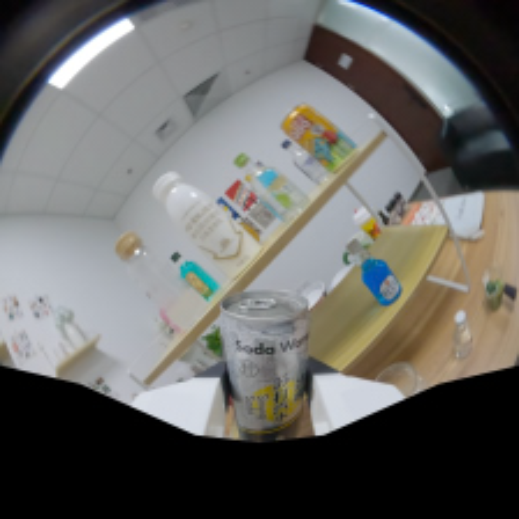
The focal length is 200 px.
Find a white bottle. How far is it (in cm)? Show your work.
Location: (191, 212)
Opposite edges: (190, 234), (218, 206)
Apparent size = √((218 - 190)² + (234 - 206)²) = 40 px
Real size ≈ 4.2 cm
Depth = focal length · real size / apparent size = 200 · 4.2 / 40 = 21.0 cm
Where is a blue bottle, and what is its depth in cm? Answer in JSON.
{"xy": [376, 276], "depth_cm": 21.6}
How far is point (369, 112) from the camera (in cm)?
186.3
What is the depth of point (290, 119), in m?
0.197
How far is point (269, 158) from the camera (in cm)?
193.7
